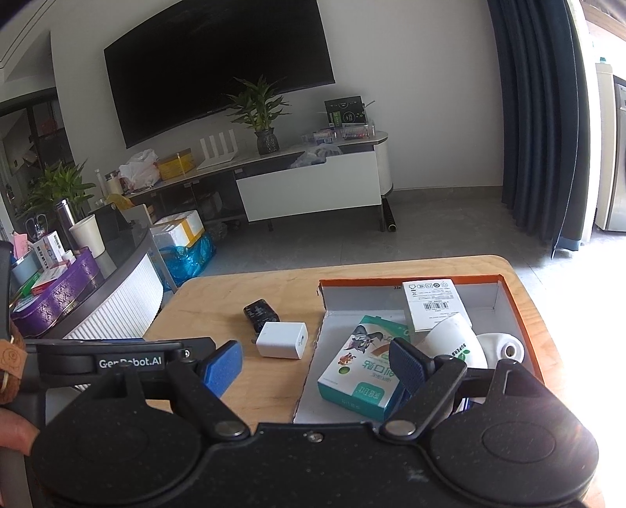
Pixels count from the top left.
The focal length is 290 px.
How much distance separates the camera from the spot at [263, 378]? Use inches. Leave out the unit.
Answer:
11.6
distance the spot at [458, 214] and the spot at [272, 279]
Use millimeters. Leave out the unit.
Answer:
1191
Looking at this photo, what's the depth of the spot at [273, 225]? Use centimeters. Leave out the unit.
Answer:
158.1
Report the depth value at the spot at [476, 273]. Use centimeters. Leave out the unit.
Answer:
36.7
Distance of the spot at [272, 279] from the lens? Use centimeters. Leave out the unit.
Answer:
45.8
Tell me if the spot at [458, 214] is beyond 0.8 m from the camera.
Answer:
Yes
